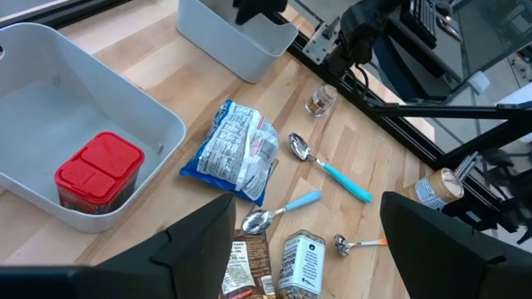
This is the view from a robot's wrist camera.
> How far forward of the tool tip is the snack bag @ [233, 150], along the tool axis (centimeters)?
26.1cm
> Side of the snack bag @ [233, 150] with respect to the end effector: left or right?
left
